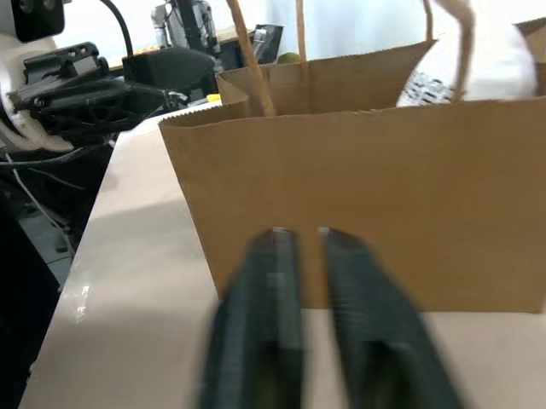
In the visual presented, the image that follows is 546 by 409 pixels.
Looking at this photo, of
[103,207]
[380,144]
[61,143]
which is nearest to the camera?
[380,144]

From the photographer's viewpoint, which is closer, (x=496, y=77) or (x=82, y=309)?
(x=496, y=77)

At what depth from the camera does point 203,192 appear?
0.187 m

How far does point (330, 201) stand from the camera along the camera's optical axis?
0.172 metres

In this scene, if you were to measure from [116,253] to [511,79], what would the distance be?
0.334 metres

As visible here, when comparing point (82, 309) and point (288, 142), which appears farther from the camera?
point (82, 309)

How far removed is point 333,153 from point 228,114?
59 mm

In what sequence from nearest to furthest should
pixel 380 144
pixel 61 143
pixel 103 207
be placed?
pixel 380 144, pixel 61 143, pixel 103 207

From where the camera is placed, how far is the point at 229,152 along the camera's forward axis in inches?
6.59

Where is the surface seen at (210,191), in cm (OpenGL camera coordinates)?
(-3.3, 0.8, -18.6)

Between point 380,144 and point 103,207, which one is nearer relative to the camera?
point 380,144

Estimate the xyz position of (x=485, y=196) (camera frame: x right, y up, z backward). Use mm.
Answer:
(101, 5, -157)

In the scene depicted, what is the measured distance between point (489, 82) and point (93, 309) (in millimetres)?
306

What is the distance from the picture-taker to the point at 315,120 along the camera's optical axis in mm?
150

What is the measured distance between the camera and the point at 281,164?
0.166 meters

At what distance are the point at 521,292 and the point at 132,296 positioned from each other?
26.9cm

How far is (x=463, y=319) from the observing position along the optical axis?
19.7 cm

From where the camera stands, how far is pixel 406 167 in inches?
6.12

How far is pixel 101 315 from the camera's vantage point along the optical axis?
26.3 centimetres

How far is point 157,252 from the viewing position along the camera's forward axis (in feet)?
1.037

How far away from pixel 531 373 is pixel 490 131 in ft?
0.413

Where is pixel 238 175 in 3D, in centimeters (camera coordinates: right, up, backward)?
(-1.7, 1.6, -17.5)

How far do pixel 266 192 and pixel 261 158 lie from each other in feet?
0.065
